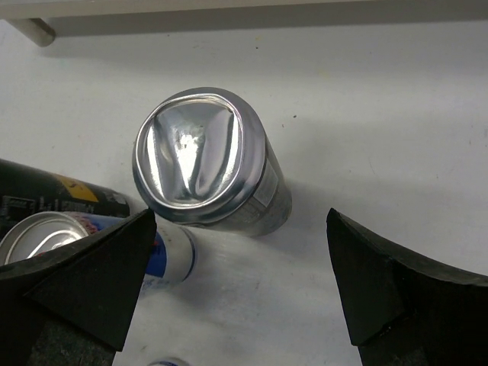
Prompt: How much left-right adjustment before the fingers are lined up with the dark-sided can at pixel (31, 191)? Round it.
Response: Maybe 0.12 metres to the left.

Prompt: How far is the dark-sided can at pixel (31, 191) beyond where the jaws currently end, along the gripper axis? Round it.
Response: Roughly 0.02 metres ahead of the tips.

